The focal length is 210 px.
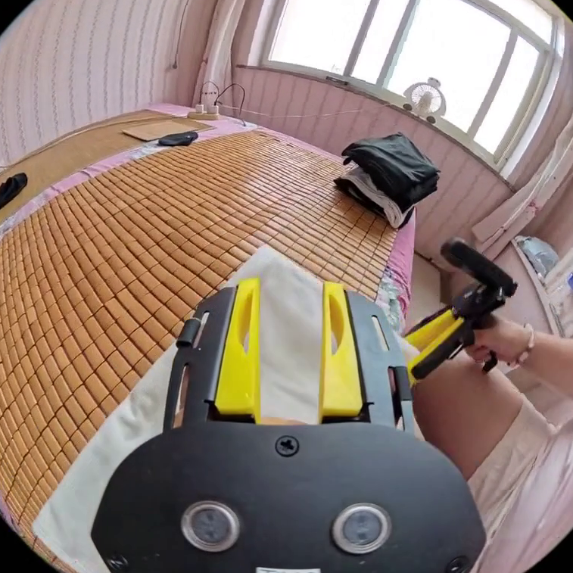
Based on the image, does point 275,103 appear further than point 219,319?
Yes

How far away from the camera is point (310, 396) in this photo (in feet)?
0.744

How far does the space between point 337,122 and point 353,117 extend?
0.109m

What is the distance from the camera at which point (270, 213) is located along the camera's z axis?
0.437m

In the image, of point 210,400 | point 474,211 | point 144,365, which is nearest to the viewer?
point 210,400

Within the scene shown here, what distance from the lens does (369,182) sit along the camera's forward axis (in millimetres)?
525

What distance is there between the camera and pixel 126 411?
17.0 cm

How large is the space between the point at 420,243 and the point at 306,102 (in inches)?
49.88

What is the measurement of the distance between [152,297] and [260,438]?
0.284m

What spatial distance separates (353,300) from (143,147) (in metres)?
0.849

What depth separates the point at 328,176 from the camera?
648mm

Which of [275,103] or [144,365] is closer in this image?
[144,365]

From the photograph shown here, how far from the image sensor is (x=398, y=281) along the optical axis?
0.407 m

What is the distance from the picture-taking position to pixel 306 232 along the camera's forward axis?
42.4 centimetres

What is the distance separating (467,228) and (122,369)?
170.4cm

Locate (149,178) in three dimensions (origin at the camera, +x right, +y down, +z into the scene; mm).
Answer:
(-351, -270, 435)

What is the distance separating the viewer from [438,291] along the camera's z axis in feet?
4.130

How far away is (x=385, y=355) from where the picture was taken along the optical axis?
0.255 ft

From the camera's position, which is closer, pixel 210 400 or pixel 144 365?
pixel 210 400

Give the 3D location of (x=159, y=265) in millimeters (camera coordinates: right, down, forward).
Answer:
(-199, -32, 300)

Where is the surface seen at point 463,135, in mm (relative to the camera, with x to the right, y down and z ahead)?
(1012, -860, 762)

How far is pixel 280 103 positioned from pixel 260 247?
1.456m

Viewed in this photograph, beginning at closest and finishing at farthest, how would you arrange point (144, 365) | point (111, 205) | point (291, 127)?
point (144, 365), point (111, 205), point (291, 127)
